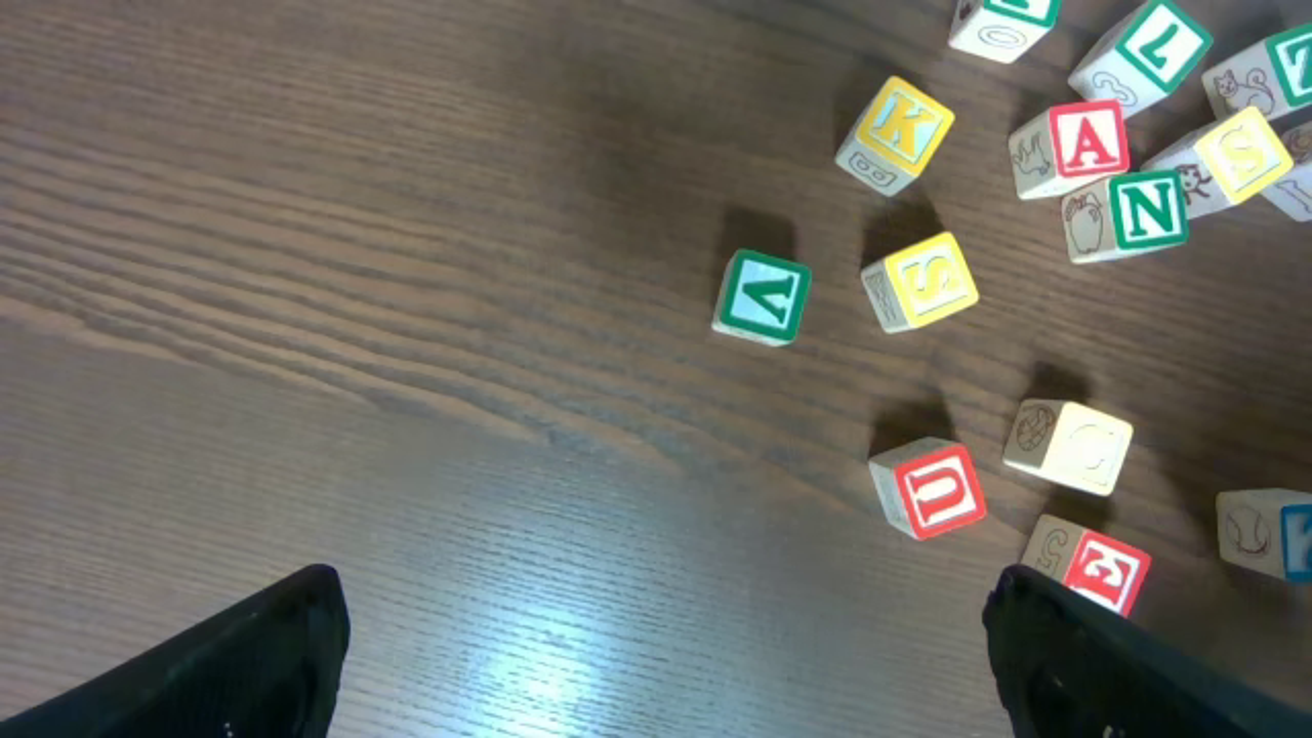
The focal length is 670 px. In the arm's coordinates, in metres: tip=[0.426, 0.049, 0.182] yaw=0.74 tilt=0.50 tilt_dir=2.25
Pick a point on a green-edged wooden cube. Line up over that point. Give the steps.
Green-edged wooden cube: at (767, 283)
Going straight down, the gripper lands at: (642, 470)
Error right in the image ≈ 0.047 m
Error up in the image ≈ 0.075 m
Image right, in the arm's axes = (cos(yaw), sin(yaw)) = (cos(0.74), sin(0.74)) = (0.738, 0.674)
Image up, in the arm's axes = (-sin(yaw), cos(yaw)) = (-0.674, 0.738)
Move = error right * image right + error up * image up = 0.047 * (0.738, 0.674) + 0.075 * (-0.674, 0.738) = (-0.016, 0.087) m
New position = tip + move = (0.426, 0.049) + (-0.016, 0.087) = (0.410, 0.136) m
Distance to move = sqrt((-0.016)^2 + 0.087^2) = 0.088 m
Lined up before the move (within 0.02 m)? 0.088 >= 0.02, so no
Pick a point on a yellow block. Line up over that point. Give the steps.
Yellow block: at (905, 126)
Going straight down, the gripper lands at: (642, 470)
Error right in the image ≈ 0.101 m
Error up in the image ≈ 0.138 m
Image right, in the arm's axes = (cos(yaw), sin(yaw)) = (cos(0.74), sin(0.74)) = (0.738, 0.674)
Image up, in the arm's axes = (-sin(yaw), cos(yaw)) = (-0.674, 0.738)
Move = error right * image right + error up * image up = 0.101 * (0.738, 0.674) + 0.138 * (-0.674, 0.738) = (-0.018, 0.170) m
New position = tip + move = (0.426, 0.049) + (-0.018, 0.170) = (0.408, 0.219) m
Distance to move = sqrt((-0.018)^2 + 0.170^2) = 0.171 m
Lined up before the move (within 0.02 m)? 0.171 >= 0.02, so no
